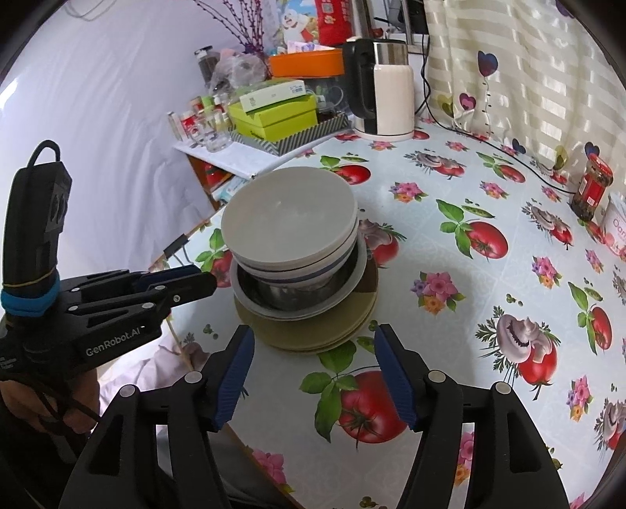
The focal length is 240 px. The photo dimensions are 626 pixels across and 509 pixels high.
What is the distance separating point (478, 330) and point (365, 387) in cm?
12.9

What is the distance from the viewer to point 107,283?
0.132 meters

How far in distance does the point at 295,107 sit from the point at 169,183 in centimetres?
77.2

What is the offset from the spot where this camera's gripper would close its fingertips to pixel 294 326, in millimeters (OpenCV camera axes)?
(-17, 16, 77)

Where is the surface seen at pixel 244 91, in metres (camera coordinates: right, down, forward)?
(-0.205, -0.528, 0.566)

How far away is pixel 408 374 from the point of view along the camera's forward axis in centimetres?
7.9

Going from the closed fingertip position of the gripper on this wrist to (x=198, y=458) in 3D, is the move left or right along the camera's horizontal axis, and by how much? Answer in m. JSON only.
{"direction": "left", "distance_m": 0.031}

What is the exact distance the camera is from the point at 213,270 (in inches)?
12.36

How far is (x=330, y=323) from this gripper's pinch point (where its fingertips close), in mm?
77

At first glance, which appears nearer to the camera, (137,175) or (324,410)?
(324,410)

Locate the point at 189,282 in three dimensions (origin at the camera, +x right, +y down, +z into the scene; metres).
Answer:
(-0.085, 0.011, 0.152)

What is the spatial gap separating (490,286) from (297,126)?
0.514 metres

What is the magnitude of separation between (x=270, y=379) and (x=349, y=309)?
0.331ft

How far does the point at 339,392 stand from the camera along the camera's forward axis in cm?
19.4

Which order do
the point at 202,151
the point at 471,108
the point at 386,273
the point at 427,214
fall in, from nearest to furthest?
the point at 386,273 < the point at 427,214 < the point at 471,108 < the point at 202,151

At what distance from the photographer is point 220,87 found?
0.702m

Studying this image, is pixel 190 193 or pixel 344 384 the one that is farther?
pixel 190 193

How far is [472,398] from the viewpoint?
2.53 inches

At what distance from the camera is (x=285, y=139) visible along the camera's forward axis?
46.9 cm

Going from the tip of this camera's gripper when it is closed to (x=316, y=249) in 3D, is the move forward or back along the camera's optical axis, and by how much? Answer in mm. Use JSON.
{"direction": "forward", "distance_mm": 29}

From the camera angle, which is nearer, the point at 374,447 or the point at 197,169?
the point at 374,447

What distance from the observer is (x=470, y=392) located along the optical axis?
2.65 inches

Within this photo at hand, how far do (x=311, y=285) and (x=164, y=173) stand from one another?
3.484ft

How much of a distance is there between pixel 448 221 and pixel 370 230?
0.114 m

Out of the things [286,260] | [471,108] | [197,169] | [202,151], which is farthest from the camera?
[197,169]

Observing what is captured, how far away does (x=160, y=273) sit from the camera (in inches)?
6.36

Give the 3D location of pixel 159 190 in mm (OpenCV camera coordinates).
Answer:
(-700, -349, 907)
